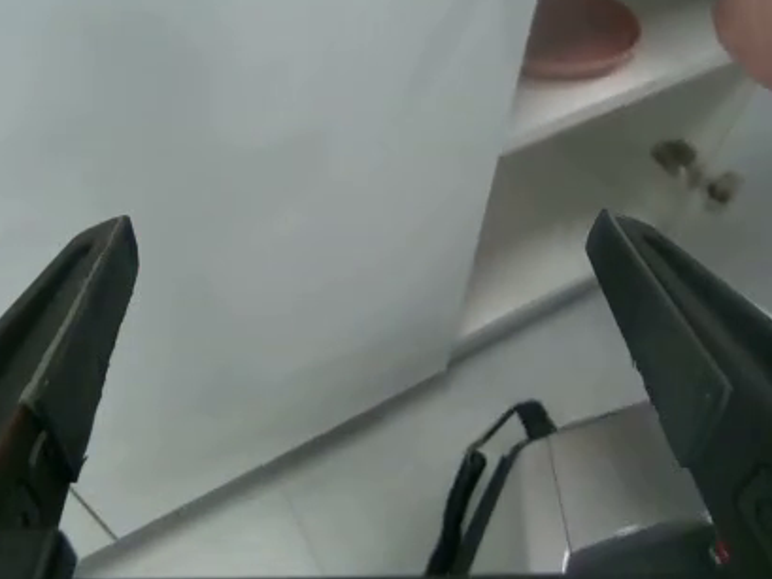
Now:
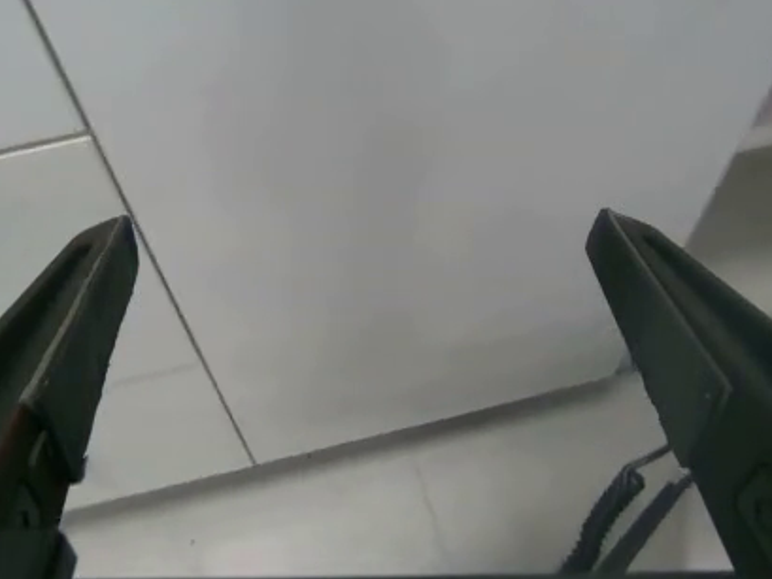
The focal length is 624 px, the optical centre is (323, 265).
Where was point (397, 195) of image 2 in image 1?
[202, 245]
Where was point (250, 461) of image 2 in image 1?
[111, 538]
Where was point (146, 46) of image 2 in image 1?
out of view
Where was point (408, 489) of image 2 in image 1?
[279, 523]
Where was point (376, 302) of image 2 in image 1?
[205, 350]
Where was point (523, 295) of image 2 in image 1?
[345, 315]
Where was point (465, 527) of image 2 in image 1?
[339, 546]
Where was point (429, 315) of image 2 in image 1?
[261, 352]
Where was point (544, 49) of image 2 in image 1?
[312, 93]
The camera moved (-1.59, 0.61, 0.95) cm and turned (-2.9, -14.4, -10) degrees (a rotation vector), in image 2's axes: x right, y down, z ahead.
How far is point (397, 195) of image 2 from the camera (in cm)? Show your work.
Match in image 1: (202, 245)
Lens distortion: small
Without the rotation = (202, 245) rotated by (2.9, 14.4, 10) degrees = (367, 207)
Parallax in x = 367 - 397 = -30 px
Pixels from centre = 367 - 323 = 44 px
Depth = (focal length * move right - pixels from centre * move ahead) / parallax = (624 * (-1.59) - 44 * 0.95) / (-30) = (-992.16 - 41.8) / (-30) = -1033.96 / (-30) = 34.5 cm
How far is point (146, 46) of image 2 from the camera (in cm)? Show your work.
Match in image 1: out of view, so can't triangulate
Depth ~ 25.0 cm
